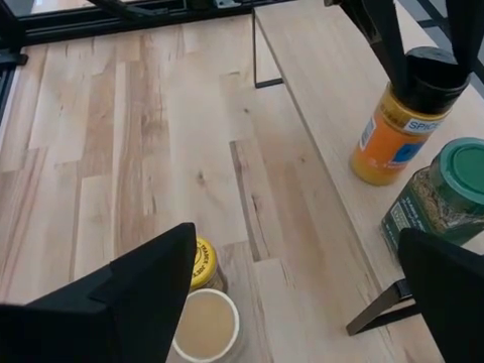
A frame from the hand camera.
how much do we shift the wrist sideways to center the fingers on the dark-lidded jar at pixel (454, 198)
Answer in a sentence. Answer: The off-center distance of the dark-lidded jar at pixel (454, 198) from the gripper centerline is 9.1 cm to the right.
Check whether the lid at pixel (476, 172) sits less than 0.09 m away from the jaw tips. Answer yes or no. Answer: no
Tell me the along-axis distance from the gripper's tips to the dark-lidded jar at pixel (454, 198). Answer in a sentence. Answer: Counting only the direction the gripper points, the dark-lidded jar at pixel (454, 198) is ahead of the jaw tips by 6.9 cm.
